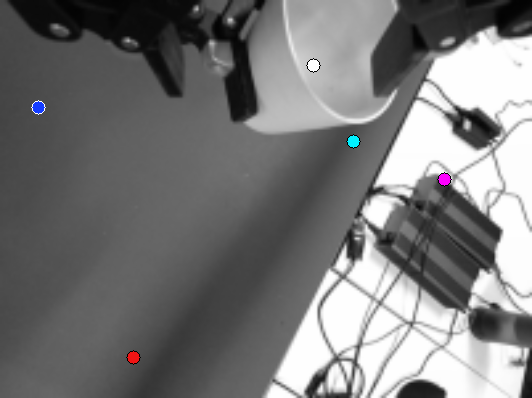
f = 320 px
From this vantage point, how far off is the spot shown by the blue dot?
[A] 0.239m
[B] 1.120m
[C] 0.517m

[C]

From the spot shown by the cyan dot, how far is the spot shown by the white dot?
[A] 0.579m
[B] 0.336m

[A]

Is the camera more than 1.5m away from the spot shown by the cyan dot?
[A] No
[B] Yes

[A]

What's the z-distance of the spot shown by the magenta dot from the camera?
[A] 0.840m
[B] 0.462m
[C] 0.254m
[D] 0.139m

[A]

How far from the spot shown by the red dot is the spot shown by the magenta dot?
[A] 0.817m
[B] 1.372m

[A]

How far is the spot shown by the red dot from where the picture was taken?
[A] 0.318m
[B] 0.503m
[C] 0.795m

[B]

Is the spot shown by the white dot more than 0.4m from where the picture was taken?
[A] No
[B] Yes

[A]

